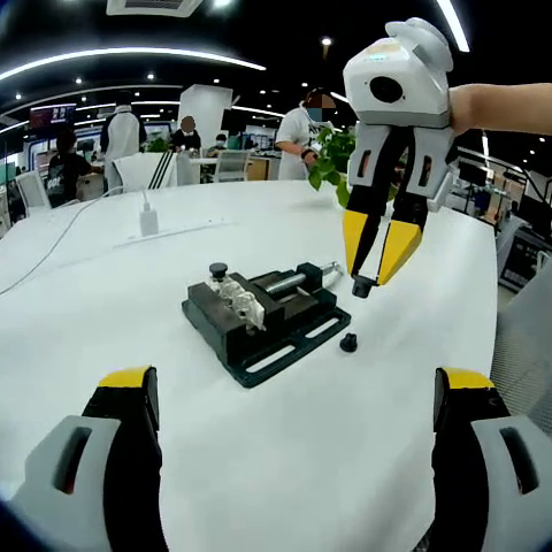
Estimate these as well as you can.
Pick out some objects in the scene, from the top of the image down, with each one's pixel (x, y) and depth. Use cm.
green potted plant: [337, 148]; 71.2 cm
white office chair: [231, 166]; 291.4 cm
black monitor: [477, 176]; 357.5 cm
silver metal part: [292, 282]; 27.0 cm

